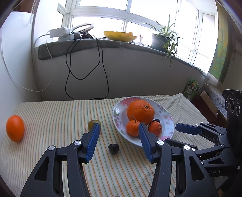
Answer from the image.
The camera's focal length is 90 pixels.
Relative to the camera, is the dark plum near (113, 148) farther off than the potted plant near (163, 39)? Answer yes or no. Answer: No.
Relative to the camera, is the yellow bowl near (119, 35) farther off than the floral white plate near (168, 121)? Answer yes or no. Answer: Yes.
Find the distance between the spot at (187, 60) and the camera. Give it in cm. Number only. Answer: 149
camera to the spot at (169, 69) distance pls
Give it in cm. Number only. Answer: 56
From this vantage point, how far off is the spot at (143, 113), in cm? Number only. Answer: 21
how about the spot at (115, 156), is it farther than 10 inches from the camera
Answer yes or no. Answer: No.
